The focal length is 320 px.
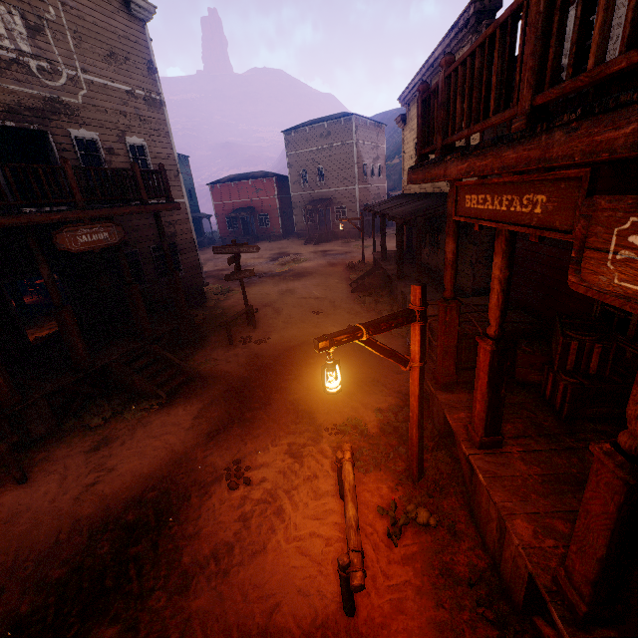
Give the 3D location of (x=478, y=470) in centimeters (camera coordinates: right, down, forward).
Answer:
(213, 201, 424)

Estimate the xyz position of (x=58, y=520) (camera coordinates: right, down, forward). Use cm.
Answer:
(-434, 336, 531)

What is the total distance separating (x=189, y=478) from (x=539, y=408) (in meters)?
6.21

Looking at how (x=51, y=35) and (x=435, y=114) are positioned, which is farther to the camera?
(x=51, y=35)

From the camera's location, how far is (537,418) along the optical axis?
504 centimetres

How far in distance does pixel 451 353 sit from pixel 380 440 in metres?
2.18

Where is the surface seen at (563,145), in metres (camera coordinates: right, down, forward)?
(1.40, -1.00, 1.83)

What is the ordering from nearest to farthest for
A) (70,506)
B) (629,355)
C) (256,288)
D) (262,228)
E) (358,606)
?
(358,606) < (629,355) < (70,506) < (256,288) < (262,228)

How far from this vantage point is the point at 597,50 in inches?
69.2

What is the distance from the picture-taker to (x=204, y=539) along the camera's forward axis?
475 centimetres

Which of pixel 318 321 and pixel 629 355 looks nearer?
pixel 629 355

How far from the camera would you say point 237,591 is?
4.07 metres

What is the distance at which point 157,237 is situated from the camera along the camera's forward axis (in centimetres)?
1342

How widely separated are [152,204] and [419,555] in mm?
10383

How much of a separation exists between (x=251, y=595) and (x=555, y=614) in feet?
10.8

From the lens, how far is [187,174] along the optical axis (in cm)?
4147

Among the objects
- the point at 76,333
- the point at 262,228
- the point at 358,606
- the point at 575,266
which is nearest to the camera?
the point at 575,266

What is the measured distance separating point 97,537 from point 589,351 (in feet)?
26.4

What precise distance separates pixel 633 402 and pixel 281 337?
999 centimetres

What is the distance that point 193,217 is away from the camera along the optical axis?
121ft

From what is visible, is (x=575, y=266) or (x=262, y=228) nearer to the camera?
(x=575, y=266)

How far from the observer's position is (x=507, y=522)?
355 centimetres

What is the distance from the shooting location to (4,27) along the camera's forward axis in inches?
340
